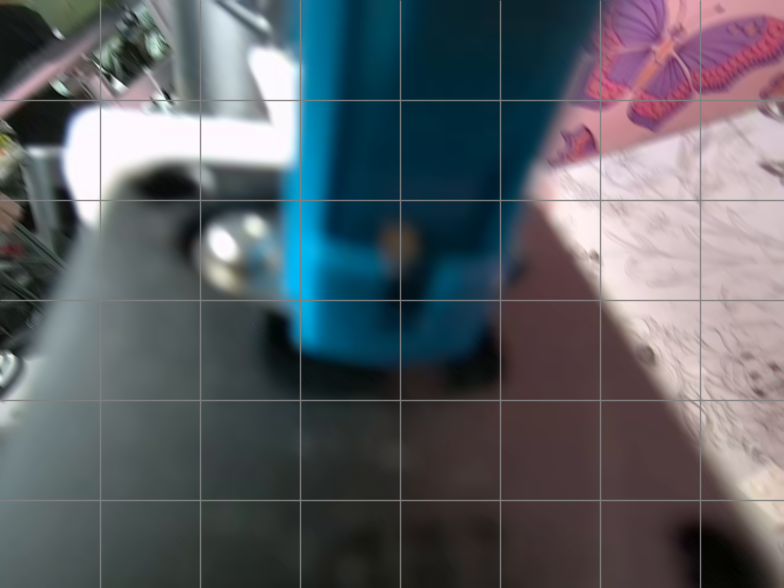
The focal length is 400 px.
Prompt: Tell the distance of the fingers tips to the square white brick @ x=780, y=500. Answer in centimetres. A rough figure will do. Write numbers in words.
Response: Thirty-seven centimetres.

